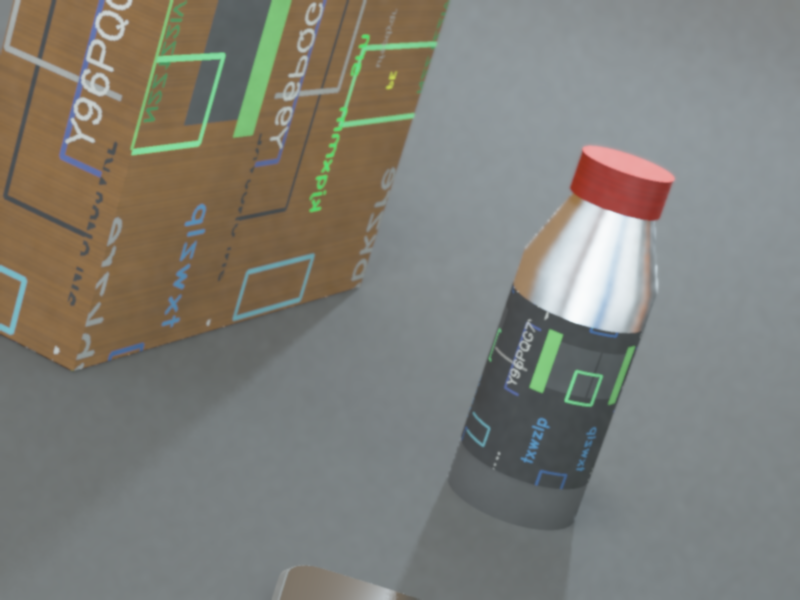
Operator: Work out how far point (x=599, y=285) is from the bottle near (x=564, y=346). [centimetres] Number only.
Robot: 2
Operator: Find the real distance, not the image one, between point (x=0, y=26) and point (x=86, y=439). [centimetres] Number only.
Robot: 52
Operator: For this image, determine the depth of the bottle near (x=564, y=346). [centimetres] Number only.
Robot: 59
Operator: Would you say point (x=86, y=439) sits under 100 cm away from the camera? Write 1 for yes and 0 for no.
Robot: 1
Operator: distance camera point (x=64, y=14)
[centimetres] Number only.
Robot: 60
